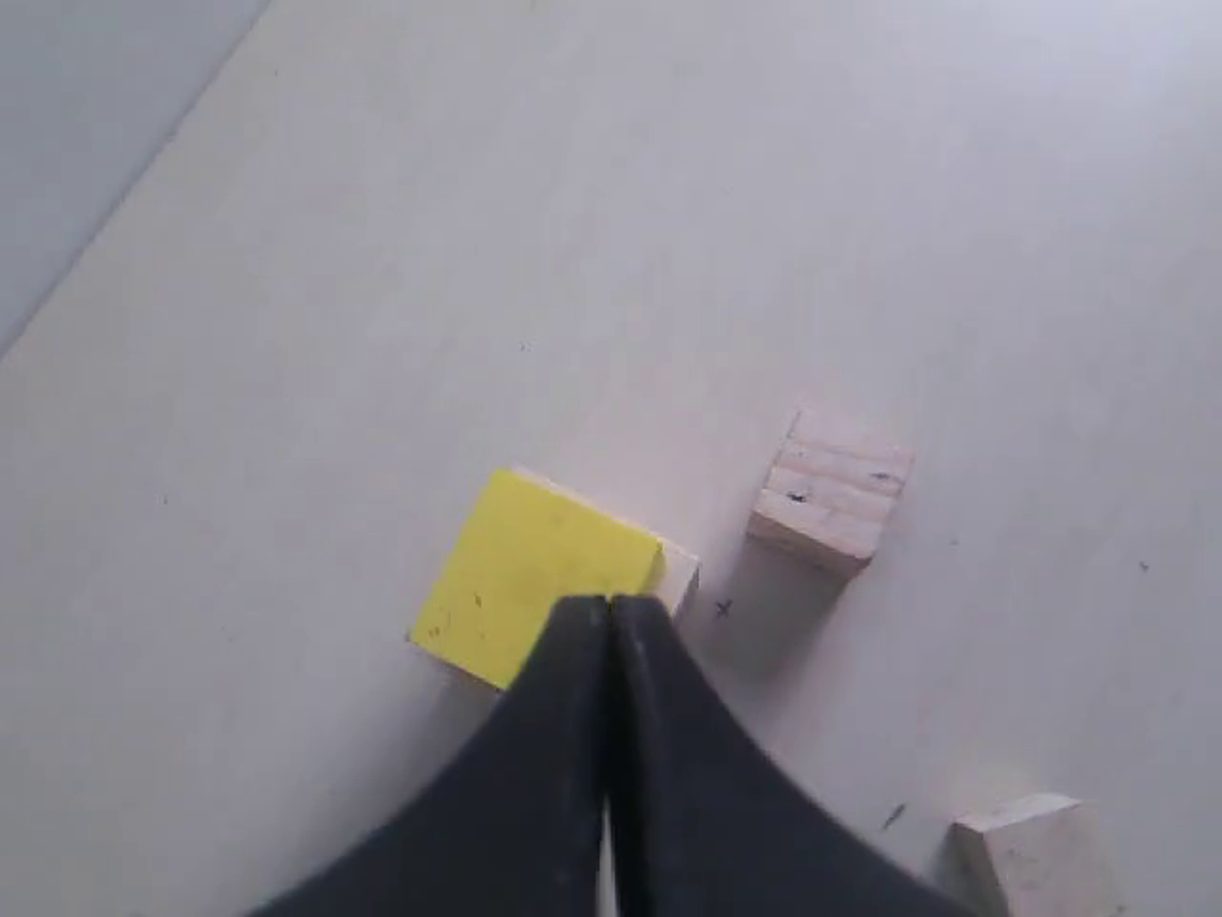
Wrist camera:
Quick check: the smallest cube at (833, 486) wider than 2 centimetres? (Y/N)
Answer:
Y
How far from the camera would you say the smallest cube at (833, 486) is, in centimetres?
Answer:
38.0 centimetres
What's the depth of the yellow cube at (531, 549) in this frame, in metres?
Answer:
0.289 metres
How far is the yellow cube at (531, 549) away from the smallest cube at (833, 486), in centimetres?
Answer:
14.7 centimetres
